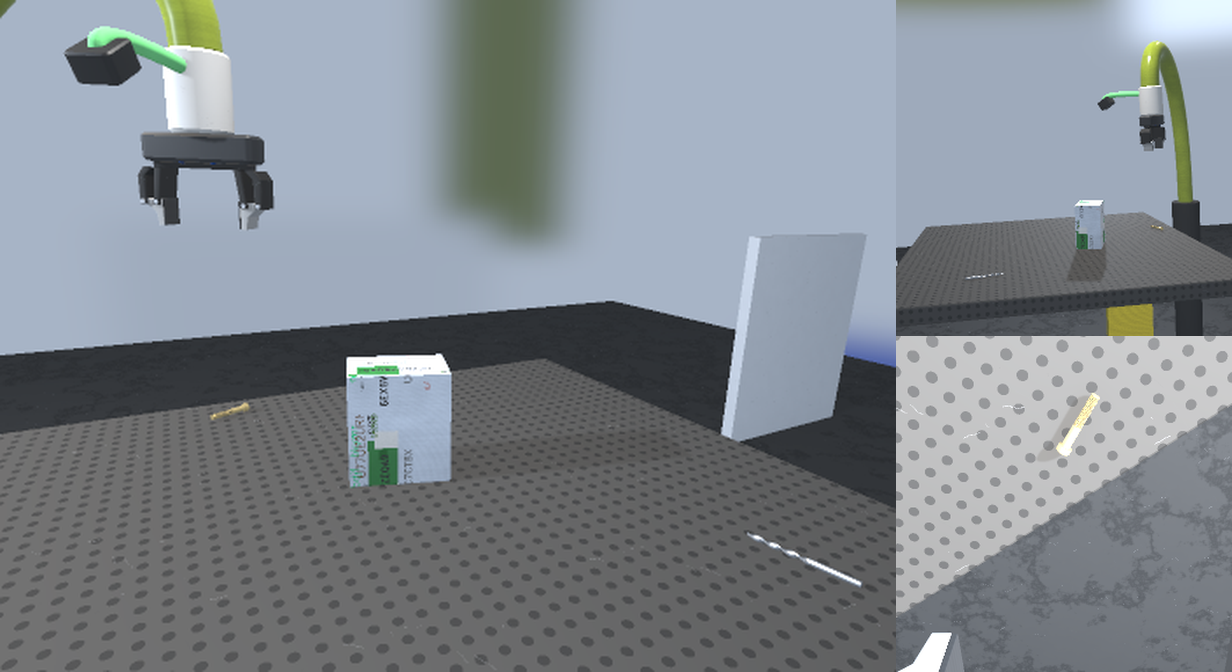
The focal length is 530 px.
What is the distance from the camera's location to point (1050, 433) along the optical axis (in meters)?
0.349

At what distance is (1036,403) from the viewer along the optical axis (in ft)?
1.115

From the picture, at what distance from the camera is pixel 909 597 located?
0.416 m

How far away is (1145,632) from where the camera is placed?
1623 mm

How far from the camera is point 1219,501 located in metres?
1.395

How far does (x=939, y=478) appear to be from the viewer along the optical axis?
367 millimetres

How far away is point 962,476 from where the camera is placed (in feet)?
1.199

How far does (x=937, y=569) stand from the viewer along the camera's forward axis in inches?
15.87

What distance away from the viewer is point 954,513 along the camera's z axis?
38.0 cm
